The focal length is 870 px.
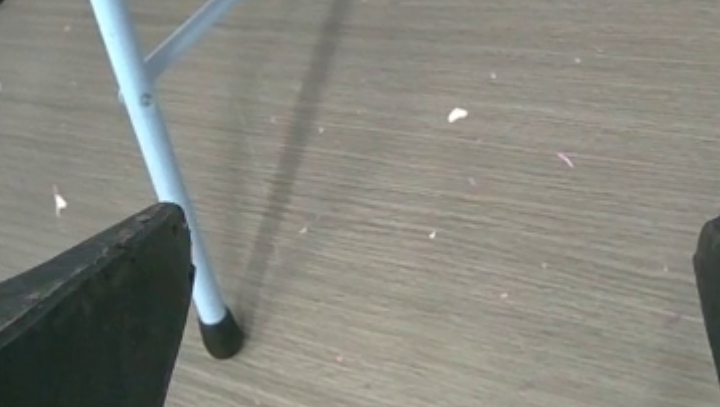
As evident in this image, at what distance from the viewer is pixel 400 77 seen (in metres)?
0.466

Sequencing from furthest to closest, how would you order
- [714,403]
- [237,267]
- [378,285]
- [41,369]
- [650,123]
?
[237,267] > [378,285] > [650,123] > [714,403] > [41,369]

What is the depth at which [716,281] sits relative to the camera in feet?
0.440

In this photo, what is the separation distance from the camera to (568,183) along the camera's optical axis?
0.404 meters

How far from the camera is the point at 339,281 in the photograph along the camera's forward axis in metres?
0.459

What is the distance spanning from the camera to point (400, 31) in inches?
18.63

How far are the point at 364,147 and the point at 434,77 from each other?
5.3 centimetres

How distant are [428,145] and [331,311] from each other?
99 mm

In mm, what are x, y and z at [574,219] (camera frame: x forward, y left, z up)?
(399, -101, -7)

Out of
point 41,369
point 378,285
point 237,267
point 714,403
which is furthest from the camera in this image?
point 237,267

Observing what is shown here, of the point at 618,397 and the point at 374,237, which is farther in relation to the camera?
the point at 374,237

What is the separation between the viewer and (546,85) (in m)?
0.420

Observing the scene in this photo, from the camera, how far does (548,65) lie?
0.423 m

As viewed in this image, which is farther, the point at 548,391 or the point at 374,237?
the point at 374,237

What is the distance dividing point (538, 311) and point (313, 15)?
222mm

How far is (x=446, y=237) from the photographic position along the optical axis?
1.418 ft

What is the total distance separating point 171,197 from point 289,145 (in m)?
0.093

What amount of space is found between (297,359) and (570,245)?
0.510 feet

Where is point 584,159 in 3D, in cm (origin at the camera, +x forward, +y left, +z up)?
(40.2, -10.7, 2.1)

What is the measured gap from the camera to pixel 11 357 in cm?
9.6

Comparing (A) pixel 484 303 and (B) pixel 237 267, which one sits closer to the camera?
(A) pixel 484 303

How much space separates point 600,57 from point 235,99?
0.222 m

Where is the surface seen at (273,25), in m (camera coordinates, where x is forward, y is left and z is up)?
(0.522, 0.050, 0.107)
